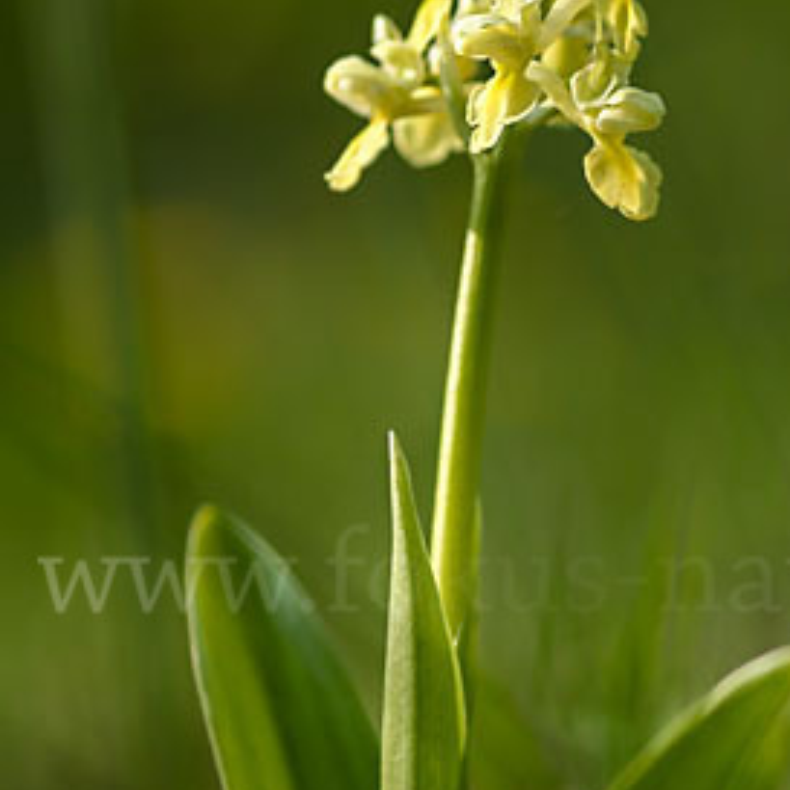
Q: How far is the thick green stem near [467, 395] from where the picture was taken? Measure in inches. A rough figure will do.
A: The depth is 13 in.
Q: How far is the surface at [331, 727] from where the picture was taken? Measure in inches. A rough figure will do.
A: The depth is 14 in.
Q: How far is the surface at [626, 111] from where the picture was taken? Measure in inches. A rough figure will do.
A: The depth is 13 in.
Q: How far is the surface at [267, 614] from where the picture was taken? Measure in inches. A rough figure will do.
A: The depth is 14 in.
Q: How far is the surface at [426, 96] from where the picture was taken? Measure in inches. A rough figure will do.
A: The depth is 14 in.
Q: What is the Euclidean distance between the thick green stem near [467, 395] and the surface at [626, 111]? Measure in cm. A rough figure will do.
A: Straight line: 5 cm.
